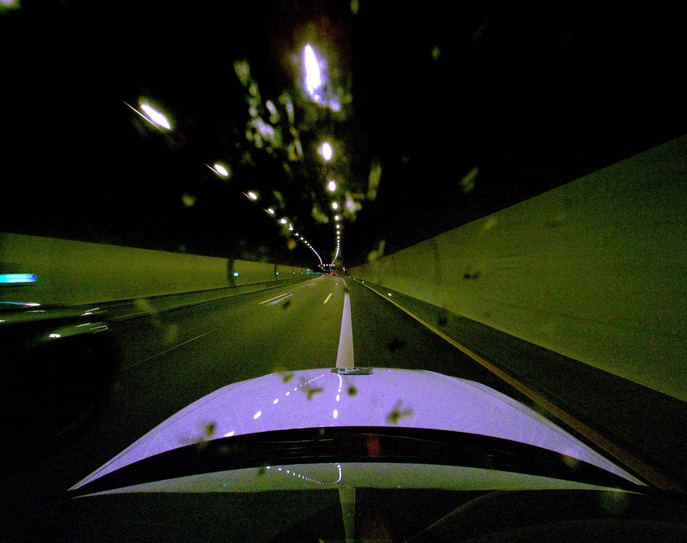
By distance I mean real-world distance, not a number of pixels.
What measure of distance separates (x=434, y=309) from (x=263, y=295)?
37.9ft

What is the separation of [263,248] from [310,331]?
31.7 meters

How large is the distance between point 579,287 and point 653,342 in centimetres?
132

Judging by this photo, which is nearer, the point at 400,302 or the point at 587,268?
the point at 587,268

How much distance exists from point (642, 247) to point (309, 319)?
7.41m

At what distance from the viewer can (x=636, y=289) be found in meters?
3.59

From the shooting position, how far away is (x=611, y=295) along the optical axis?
154 inches

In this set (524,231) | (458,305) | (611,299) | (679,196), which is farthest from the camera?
(458,305)

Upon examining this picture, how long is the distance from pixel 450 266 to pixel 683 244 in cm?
703

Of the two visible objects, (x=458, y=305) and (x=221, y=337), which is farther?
(x=458, y=305)

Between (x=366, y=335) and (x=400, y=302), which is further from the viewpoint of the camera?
(x=400, y=302)

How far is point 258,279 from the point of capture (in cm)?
3728

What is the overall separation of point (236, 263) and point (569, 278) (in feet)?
99.4

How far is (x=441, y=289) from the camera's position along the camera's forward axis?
1107 cm

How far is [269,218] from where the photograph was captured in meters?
27.4

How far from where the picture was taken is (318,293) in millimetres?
18734

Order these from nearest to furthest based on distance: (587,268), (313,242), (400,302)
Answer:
(587,268), (400,302), (313,242)

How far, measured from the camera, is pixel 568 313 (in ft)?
15.2

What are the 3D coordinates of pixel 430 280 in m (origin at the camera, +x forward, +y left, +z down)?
(12.54, -4.01, 0.52)

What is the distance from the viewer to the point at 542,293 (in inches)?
209

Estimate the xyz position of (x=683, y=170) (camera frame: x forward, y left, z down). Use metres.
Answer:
(2.95, -3.84, -1.12)

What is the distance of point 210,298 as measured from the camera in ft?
45.2

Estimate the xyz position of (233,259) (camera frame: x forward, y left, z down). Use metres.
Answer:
(28.99, 12.90, -1.13)
